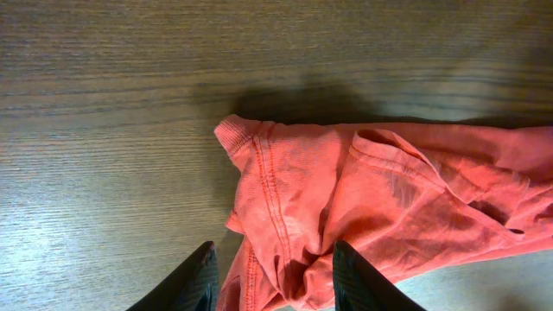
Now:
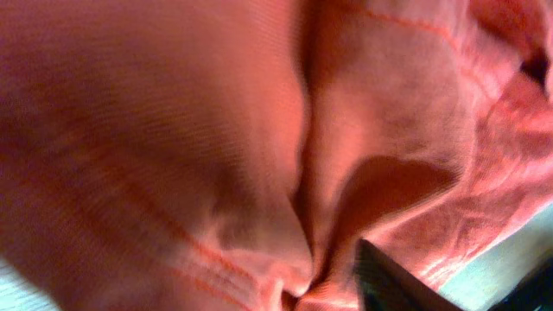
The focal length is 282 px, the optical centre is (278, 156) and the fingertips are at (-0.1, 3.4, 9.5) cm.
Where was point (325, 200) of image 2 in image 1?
[336, 218]
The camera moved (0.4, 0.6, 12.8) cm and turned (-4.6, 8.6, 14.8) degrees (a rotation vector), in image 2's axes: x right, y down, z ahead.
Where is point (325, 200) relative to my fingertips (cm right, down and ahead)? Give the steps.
Match in image 1: (336, 218)
Lens distortion: small, but the point shifts too little to triangulate reliably
Depth ≈ 10.3 cm
Right of the camera = (x − centre x) × depth ÷ focal length = (325 − 278) × 10.3 ÷ 282 = 1.7 cm
Down from the camera = (y − centre y) × depth ÷ focal length = (200 − 156) × 10.3 ÷ 282 = 1.6 cm
Offset = (right, down, depth) − fingertips = (1.7, 1.6, 10.3) − (-0.1, 3.4, 9.5) = (1.8, -1.8, 0.8) cm
Between the fingers? maybe
